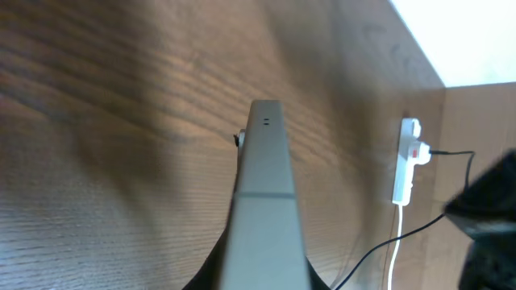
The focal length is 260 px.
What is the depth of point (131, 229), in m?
0.200
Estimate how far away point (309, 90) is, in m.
0.350
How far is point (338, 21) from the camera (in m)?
0.387
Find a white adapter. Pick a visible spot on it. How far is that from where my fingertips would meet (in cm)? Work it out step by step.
Where the fingertips would meet: pixel (257, 238), depth ≈ 9.5 cm
White adapter: pixel (413, 149), depth ≈ 58.7 cm
Forward = object depth - fingertip depth = 58.7 - 9.5 = 49.2 cm
Right of the fingertips ≈ 34.5 cm
Down from the fingertips ≈ -2.5 cm
Total distance = sqrt(forward^2 + right^2 + down^2) = sqrt(49.2^2 + 34.5^2 + (-2.5)^2) = 60.1 cm
